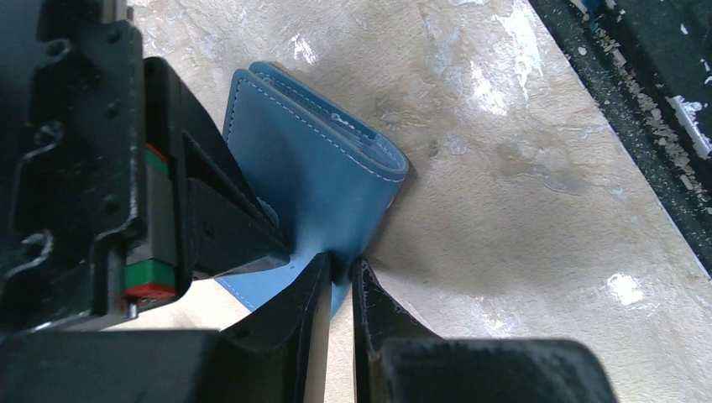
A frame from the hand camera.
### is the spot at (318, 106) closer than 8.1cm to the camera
no

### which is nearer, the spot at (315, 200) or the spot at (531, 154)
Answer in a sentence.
Pretty sure it's the spot at (531, 154).

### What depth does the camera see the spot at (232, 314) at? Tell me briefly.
Around 20.8cm.

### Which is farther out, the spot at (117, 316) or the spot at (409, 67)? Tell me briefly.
The spot at (409, 67).

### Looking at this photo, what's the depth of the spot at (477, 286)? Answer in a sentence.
Its depth is about 13.5cm.

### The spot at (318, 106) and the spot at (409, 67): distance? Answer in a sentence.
The distance is about 3.8cm.

